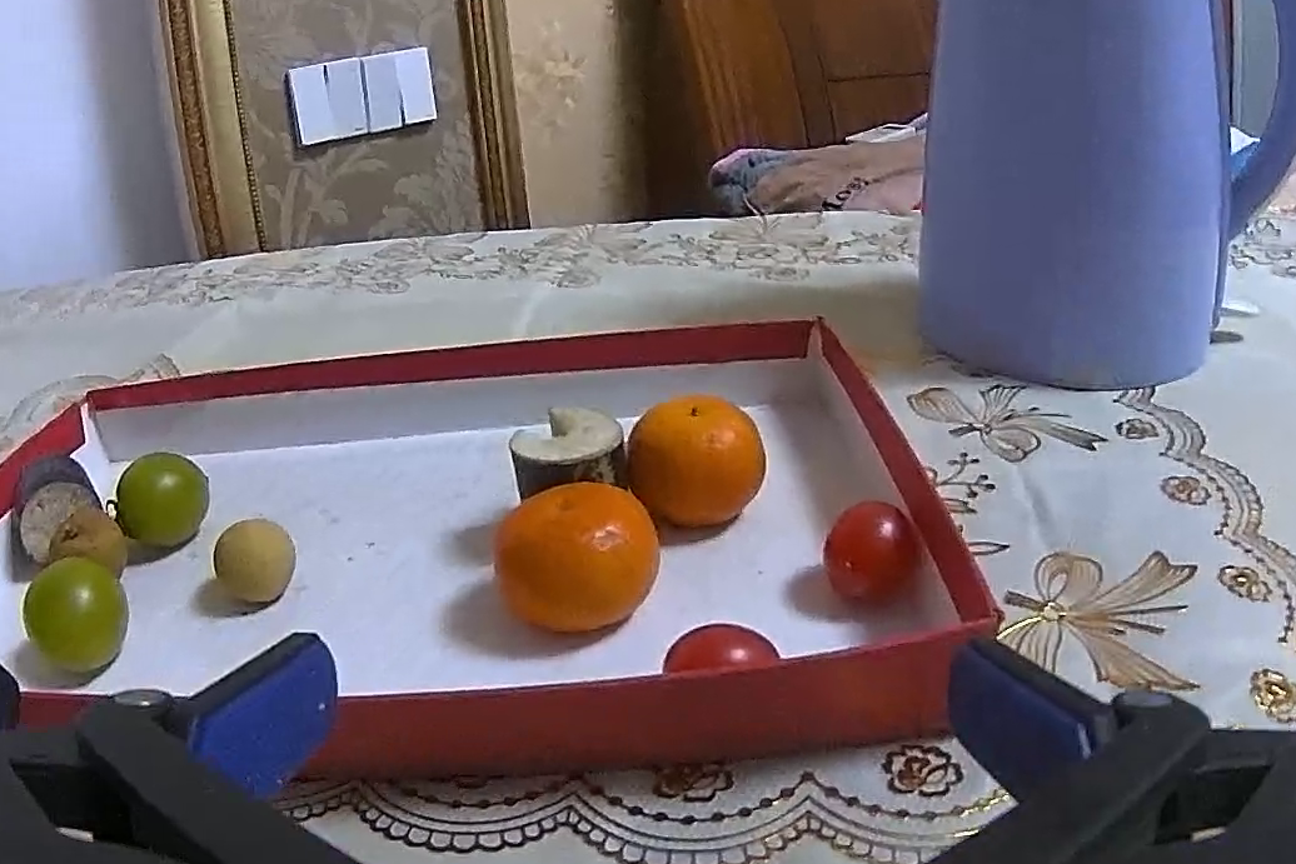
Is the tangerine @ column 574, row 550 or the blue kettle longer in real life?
The blue kettle.

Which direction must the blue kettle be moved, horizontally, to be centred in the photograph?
Left.

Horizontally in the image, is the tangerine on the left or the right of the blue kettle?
Left.

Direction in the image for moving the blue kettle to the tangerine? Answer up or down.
Down.

